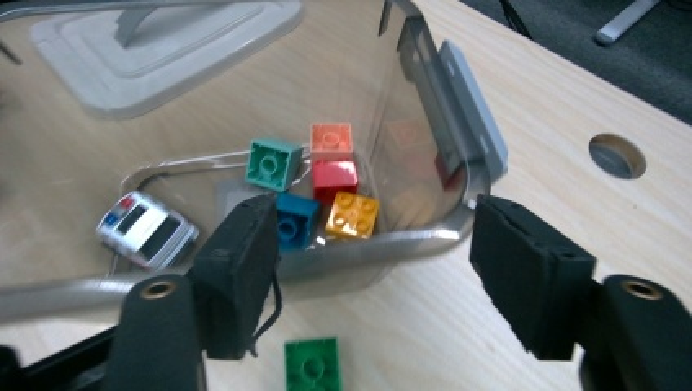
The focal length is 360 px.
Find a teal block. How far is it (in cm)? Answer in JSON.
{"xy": [275, 155], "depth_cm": 26.3}
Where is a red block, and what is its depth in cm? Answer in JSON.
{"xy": [335, 175], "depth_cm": 25.1}
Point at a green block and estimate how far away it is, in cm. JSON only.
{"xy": [314, 375], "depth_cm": 20.3}
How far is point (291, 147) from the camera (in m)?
0.265
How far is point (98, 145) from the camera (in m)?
0.295
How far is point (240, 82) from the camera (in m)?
0.334
